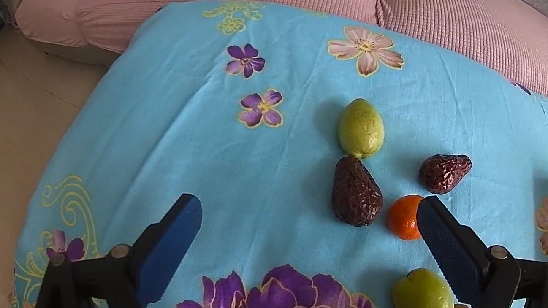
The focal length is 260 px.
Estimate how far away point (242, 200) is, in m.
0.184
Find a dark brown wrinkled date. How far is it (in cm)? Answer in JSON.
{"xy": [441, 172], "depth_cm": 18.6}
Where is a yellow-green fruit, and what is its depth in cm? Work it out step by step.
Position in the image: (359, 128)
Endpoints: (351, 102), (369, 156)
Size in the image = √((369 - 351)² + (156 - 102)²) = 57 px
Physical size ≈ 4.8 cm
Distance from the camera = focal length · physical size / size in the image = 260 · 4.8 / 57 = 21.9 cm
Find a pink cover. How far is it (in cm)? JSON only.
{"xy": [453, 10], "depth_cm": 38.9}
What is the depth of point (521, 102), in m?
0.270
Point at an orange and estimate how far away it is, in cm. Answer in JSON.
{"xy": [402, 216], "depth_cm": 17.0}
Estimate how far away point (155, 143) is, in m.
0.197
